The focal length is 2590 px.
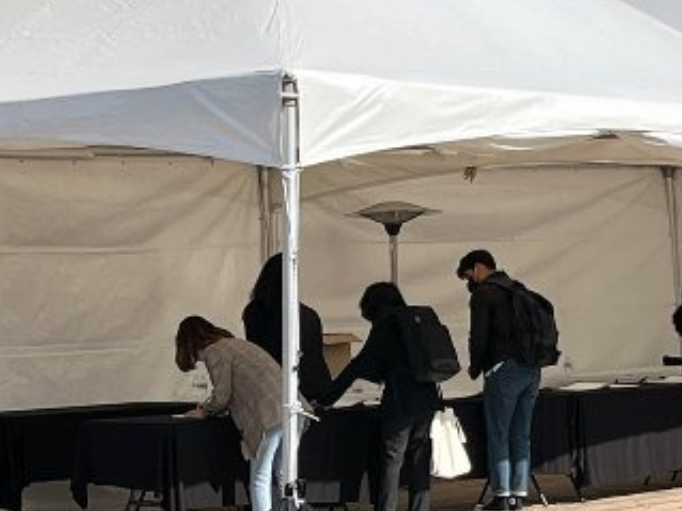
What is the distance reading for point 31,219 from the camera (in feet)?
56.9

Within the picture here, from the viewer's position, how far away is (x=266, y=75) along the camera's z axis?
12687 mm

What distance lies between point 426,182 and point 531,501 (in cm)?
341

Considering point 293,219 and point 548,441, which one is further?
point 548,441

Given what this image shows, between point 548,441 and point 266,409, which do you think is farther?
point 548,441

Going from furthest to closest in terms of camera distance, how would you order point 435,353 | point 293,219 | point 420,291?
point 420,291
point 435,353
point 293,219

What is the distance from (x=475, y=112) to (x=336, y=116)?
2.94 feet

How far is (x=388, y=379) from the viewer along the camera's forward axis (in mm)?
15512

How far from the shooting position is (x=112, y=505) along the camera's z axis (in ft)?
56.0

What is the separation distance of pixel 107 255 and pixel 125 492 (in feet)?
5.73

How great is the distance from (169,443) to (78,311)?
3257 millimetres

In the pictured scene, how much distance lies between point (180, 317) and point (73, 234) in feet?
3.73

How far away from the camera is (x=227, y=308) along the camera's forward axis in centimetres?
1855

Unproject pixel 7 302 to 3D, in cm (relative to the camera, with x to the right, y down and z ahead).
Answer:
(-221, 31, 1715)

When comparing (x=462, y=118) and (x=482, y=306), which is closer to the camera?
(x=462, y=118)

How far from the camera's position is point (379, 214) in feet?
61.5

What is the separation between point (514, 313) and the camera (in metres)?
16.3

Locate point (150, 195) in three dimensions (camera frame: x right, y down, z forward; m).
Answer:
(-1.33, -0.42, 18.13)

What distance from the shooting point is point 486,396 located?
54.2 feet

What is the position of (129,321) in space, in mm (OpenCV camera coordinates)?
(-1472, 461, 18009)

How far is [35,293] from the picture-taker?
17.3m

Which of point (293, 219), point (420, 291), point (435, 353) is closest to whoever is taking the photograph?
point (293, 219)

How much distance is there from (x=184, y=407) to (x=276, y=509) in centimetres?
516
